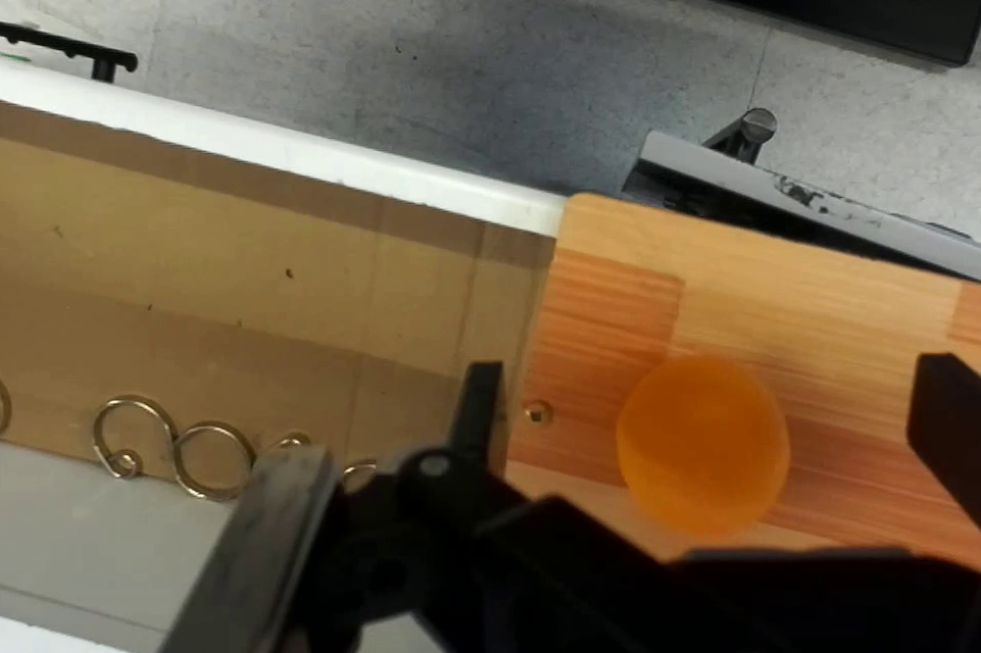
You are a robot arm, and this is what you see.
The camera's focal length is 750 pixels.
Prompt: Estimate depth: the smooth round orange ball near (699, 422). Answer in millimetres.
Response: That's 197 millimetres.

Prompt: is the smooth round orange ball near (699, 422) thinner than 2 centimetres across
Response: No

